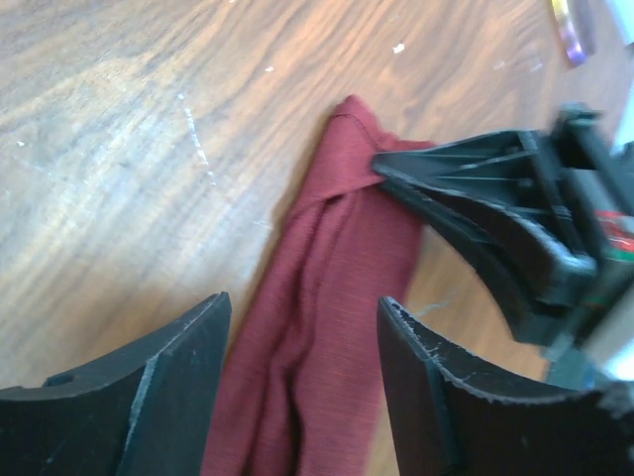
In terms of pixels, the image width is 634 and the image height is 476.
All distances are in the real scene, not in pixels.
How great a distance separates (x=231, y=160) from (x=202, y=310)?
9.3cm

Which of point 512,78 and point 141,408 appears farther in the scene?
point 512,78

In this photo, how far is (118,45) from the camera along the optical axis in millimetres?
166

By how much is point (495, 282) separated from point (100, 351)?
0.173 m

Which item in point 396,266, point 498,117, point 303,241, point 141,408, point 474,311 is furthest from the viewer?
point 498,117

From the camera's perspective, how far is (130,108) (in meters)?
0.167

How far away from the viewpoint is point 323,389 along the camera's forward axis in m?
0.194

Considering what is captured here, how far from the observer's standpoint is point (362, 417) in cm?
20.0

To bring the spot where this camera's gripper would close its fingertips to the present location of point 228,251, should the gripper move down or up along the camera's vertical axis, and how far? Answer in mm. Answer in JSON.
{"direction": "up", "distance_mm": 19}

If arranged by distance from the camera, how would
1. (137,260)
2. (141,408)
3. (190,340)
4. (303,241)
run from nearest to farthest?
(141,408) < (190,340) < (137,260) < (303,241)

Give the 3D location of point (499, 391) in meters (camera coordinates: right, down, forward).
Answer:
(0.030, 0.025, 0.065)

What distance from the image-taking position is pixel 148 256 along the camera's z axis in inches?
6.60

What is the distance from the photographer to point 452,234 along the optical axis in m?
0.194

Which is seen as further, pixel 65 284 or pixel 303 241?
pixel 303 241

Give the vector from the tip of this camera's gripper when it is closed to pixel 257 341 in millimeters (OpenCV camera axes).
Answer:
(-24, 25, 41)

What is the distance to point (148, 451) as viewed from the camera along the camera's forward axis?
0.260 ft

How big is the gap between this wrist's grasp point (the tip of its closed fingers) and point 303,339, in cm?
5.5

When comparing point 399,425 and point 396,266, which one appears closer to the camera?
point 399,425

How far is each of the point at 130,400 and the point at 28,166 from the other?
0.122 metres

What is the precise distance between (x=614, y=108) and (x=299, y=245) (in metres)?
0.477

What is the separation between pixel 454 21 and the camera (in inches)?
11.75

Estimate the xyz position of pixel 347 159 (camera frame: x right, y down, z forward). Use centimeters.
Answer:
(1.3, -4.5, 21.3)

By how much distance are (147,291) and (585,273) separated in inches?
6.75

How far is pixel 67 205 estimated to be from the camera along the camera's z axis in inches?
5.99

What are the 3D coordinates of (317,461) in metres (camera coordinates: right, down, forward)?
(-0.003, 0.107, 0.186)

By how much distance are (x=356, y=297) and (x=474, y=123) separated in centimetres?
18.4

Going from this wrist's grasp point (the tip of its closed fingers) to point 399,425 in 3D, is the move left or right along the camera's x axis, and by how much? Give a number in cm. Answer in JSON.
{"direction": "right", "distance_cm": 3.0}
